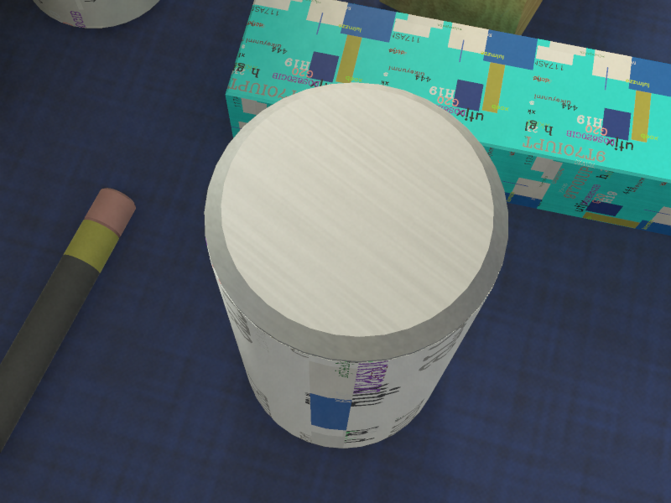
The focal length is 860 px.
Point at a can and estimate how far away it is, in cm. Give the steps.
Pixel: (352, 255)
Endpoints: (211, 181), (467, 329)
Size in the image = sqrt((467 - 211)^2 + (329 - 181)^2) = 296 px
Physical size ≈ 6.4 cm
Distance = focal length * physical size / size in the image = 860 * 6.4 / 296 = 18.6 cm
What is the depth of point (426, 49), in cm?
29.6
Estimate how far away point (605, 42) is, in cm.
34.6
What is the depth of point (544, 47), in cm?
29.8
